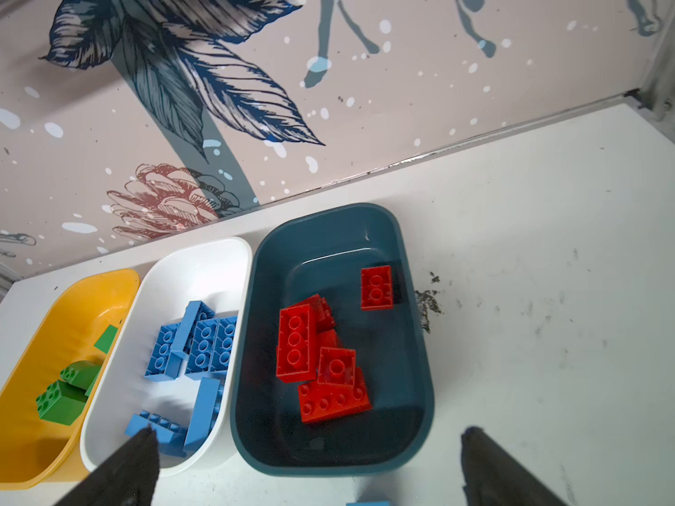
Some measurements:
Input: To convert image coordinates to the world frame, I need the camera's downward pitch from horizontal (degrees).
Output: 48
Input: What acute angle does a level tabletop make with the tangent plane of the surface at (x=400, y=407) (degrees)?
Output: 4
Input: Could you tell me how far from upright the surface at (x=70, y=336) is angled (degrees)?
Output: 6
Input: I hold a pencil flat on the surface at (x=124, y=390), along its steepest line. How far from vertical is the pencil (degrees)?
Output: 7
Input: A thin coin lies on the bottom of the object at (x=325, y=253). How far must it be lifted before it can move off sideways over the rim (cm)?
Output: 6.3
